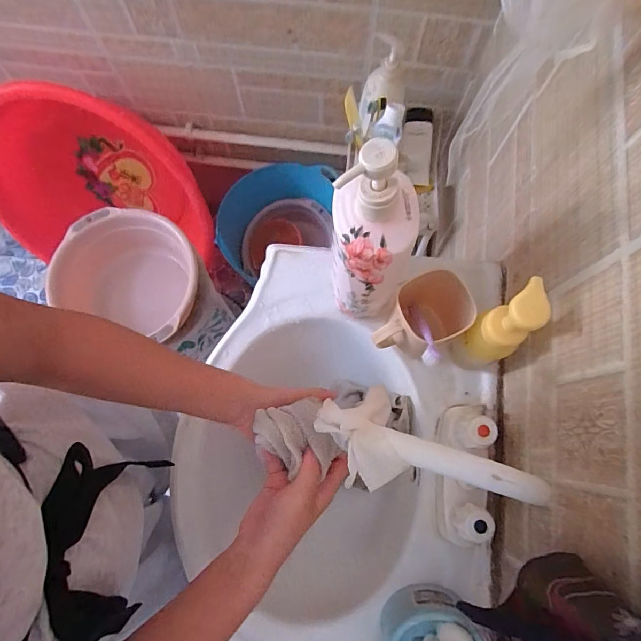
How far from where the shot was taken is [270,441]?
36.9cm

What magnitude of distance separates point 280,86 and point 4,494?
1.008 meters

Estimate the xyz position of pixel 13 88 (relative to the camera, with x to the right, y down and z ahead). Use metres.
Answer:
(-0.676, -0.498, 0.927)

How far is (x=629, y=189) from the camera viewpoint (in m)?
0.358

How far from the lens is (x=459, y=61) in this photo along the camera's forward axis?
0.891 meters

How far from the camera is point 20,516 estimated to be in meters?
0.266

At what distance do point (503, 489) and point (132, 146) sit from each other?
1276 mm

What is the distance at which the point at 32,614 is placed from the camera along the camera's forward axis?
0.267 meters

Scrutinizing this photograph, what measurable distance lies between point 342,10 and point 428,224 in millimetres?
438

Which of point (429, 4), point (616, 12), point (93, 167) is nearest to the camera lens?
point (616, 12)

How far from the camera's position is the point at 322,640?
44.6 centimetres

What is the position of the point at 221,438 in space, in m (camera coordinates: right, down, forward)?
(-0.135, 0.164, 0.523)

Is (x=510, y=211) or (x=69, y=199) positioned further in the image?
(x=69, y=199)

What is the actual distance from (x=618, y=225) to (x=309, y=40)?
782 millimetres

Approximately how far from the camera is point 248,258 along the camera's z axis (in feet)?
4.407

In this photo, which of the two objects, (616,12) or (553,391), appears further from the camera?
(553,391)

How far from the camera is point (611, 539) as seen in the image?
30.0 cm

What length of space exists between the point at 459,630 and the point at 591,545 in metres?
0.187

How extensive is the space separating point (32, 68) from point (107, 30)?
0.872 feet

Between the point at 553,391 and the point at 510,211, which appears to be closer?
the point at 553,391

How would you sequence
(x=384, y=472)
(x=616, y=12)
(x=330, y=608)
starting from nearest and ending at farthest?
(x=384, y=472), (x=616, y=12), (x=330, y=608)

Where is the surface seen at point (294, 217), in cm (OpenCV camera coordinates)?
(-8.6, -31.4, 130.5)

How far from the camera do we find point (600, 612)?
9.83 inches
